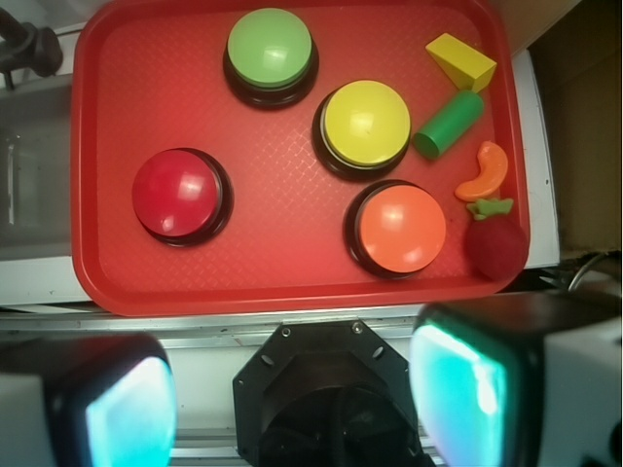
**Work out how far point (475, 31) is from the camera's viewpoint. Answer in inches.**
I'd say 11.6 in.

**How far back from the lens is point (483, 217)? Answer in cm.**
I'd say 27.3 cm.

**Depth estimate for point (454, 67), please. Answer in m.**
The depth is 0.278 m.

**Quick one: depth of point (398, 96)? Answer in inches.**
That's 10.1 in.

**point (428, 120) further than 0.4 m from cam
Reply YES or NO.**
NO.

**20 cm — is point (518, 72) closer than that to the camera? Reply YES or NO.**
NO.

